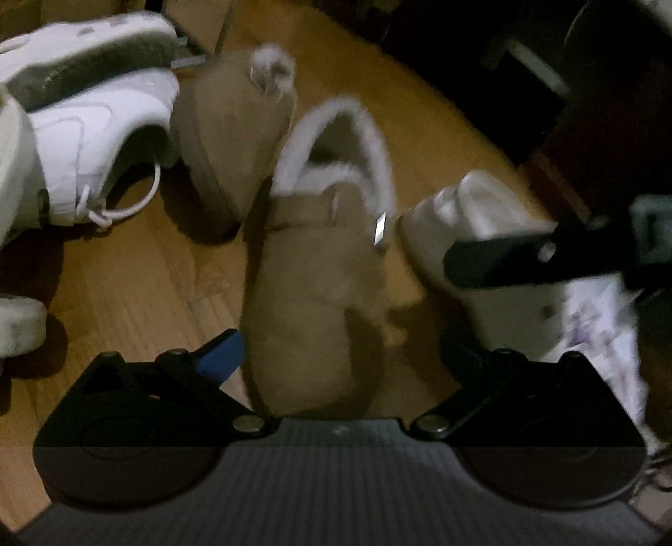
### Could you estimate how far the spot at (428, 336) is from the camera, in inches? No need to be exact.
roughly 11 in

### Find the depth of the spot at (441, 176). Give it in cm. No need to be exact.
roughly 46 cm

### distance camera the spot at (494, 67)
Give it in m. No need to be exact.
roughly 0.58 m

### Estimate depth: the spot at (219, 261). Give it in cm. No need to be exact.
roughly 24 cm

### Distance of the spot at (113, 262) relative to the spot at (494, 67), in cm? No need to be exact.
roughly 82 cm

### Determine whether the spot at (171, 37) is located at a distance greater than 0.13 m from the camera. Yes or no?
yes

